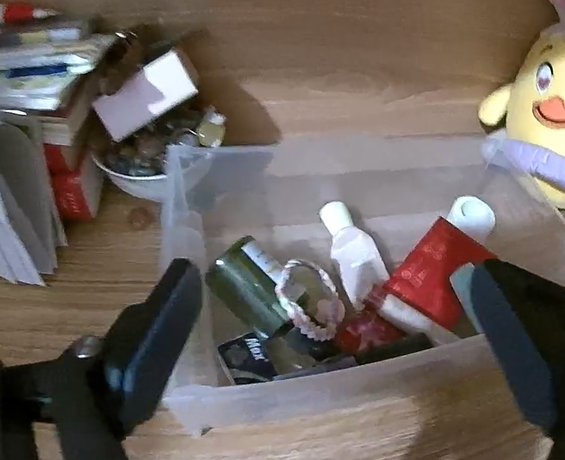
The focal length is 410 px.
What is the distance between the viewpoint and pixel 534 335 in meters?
0.073

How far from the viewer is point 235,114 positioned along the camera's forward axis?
0.361m

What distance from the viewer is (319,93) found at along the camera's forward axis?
360mm

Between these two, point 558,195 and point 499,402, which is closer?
point 499,402

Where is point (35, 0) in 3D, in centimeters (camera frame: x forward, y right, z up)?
(24.8, -21.2, 17.2)

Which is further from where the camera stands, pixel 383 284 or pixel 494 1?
pixel 494 1

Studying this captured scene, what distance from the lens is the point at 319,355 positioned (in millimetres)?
230

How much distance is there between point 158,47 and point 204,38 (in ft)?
0.209

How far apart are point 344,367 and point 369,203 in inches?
5.90

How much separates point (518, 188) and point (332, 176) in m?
0.146

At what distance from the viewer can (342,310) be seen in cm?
25.9

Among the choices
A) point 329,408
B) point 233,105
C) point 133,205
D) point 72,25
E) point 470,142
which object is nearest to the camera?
point 329,408

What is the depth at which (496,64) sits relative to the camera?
1.170 ft

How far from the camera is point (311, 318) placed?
0.230 metres

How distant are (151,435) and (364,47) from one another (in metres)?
0.343

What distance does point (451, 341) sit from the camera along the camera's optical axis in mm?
227

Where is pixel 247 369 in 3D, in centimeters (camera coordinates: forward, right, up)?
(22.7, -2.2, -8.1)
